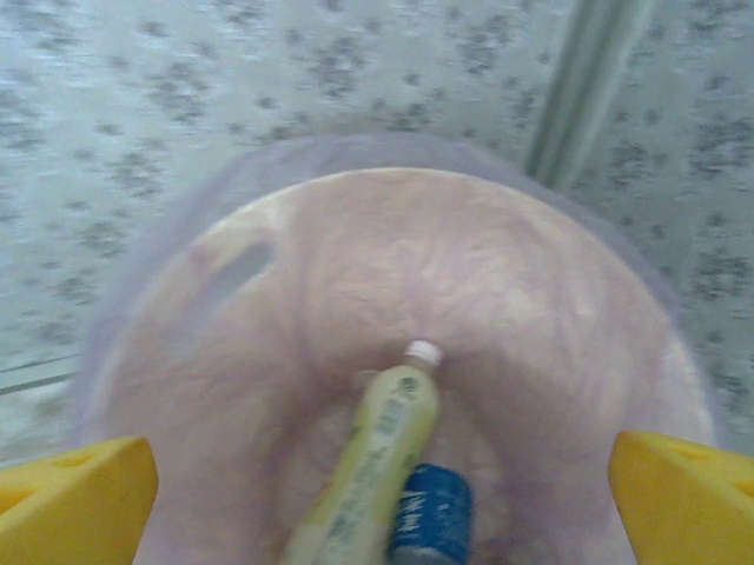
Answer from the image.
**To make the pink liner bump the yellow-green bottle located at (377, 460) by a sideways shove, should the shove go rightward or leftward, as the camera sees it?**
Leftward

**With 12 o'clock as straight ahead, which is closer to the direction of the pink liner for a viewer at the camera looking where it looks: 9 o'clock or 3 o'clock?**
3 o'clock

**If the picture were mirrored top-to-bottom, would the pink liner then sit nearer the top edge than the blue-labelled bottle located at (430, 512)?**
No

